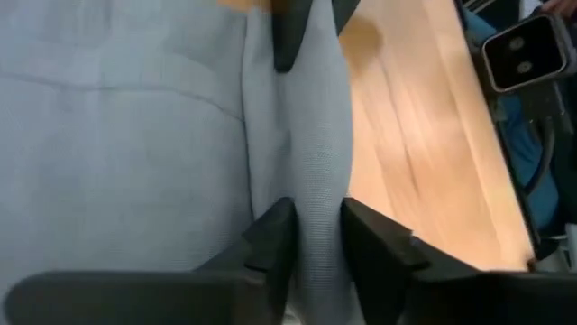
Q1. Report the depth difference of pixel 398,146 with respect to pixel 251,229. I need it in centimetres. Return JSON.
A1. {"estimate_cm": 8.6}

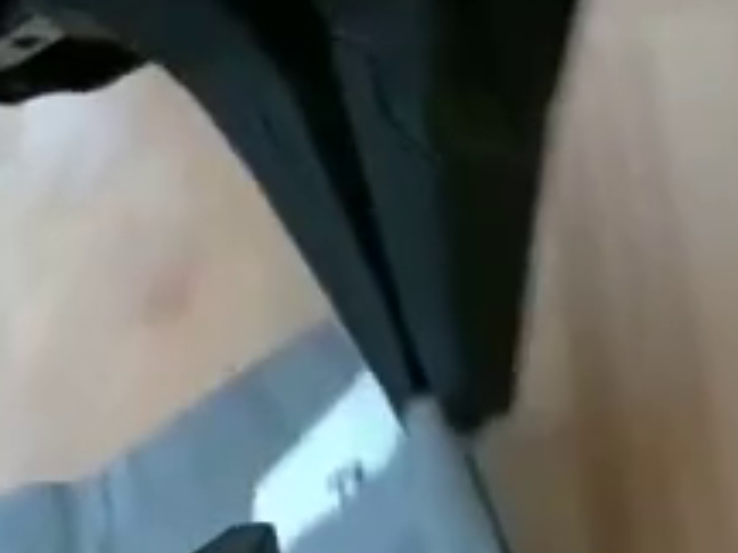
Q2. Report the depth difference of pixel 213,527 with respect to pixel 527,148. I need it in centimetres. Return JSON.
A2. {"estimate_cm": 5.7}

